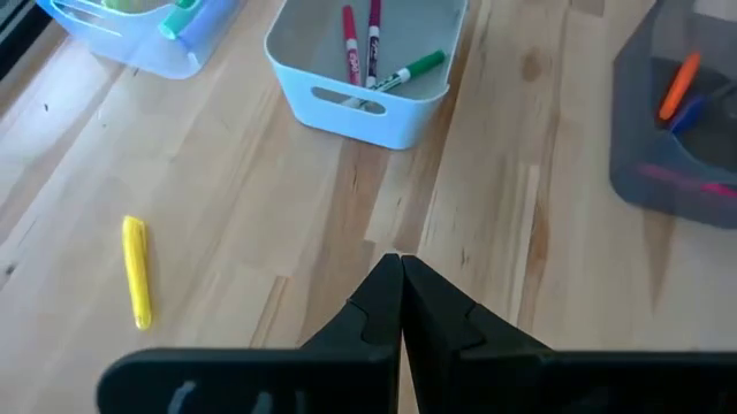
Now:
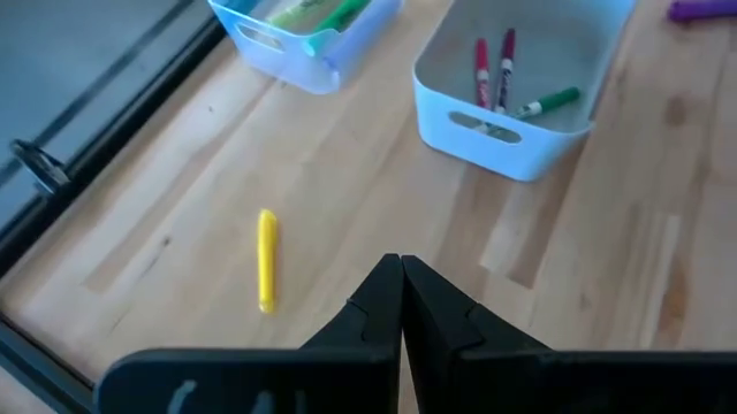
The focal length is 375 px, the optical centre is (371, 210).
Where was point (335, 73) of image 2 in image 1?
[191, 53]
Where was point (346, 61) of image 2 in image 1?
[201, 39]
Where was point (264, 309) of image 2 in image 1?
[140, 326]
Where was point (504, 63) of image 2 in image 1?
[372, 31]
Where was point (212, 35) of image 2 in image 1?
[31, 15]
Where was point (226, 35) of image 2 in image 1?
[52, 19]
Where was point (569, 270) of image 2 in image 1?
[448, 231]
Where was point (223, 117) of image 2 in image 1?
[65, 116]
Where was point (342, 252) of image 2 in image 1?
[223, 248]
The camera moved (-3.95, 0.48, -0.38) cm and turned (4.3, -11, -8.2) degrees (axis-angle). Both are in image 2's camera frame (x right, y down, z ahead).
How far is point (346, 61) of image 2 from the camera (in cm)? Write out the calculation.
Match in image 1: (201, 39)
Lens distortion: small
With the camera's turn undone = (201, 39) rotated by (-4.3, 11, 8.2) degrees = (307, 65)
Shift in x = 307 - 346 = -39 px
Pixels from centre = 307 - 371 = -64 px
Depth = (focal length * move right - pixels from centre * move ahead) / shift = (375 * (-3.95) - (-64) * (-0.38)) / (-39) = (-1481.25 - 24.32) / (-39) = -1505.57 / (-39) = 38.6 cm
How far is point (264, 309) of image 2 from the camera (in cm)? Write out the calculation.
Match in image 1: (140, 326)
Lens distortion: small
With the camera's turn undone = (140, 326) rotated by (-4.3, 11, 8.2) degrees = (211, 318)
Shift in x = 211 - 264 = -53 px
Pixels from centre = 211 - 371 = -160 px
Depth = (focal length * move right - pixels from centre * move ahead) / shift = (375 * (-3.95) - (-160) * (-0.38)) / (-53) = (-1481.25 - 60.8) / (-53) = -1542.05 / (-53) = 29.1 cm
